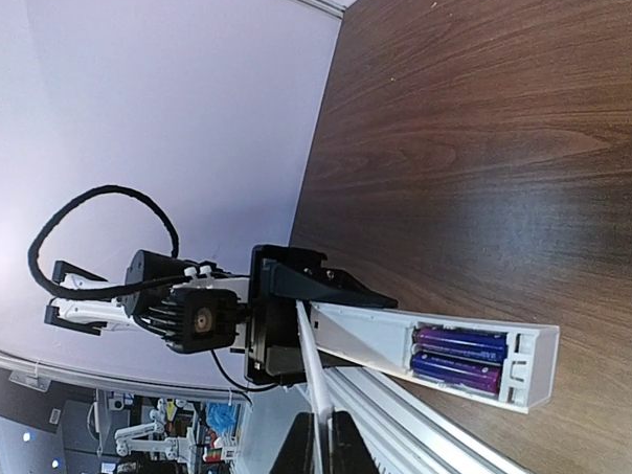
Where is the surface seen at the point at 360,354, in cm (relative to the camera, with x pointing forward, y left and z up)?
(17.4, -2.3, -6.0)

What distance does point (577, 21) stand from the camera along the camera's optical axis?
0.230 m

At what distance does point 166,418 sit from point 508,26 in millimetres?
1543

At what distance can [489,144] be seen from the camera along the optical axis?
0.327 meters

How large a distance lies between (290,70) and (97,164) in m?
0.487

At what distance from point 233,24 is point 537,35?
0.678 m

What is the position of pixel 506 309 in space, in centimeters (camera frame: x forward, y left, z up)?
(27.6, -16.7, -6.3)

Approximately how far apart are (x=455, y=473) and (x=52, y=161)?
849 mm

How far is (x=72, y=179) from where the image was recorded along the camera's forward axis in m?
0.614

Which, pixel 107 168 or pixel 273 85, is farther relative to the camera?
pixel 273 85

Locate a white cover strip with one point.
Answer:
(309, 376)

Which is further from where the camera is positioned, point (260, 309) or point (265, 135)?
point (265, 135)

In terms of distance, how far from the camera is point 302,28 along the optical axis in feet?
2.584

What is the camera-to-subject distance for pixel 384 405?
38.6 cm

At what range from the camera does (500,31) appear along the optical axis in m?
0.321

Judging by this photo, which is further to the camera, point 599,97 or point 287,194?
point 287,194

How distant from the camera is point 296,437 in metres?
0.076

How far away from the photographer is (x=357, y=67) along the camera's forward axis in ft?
2.081
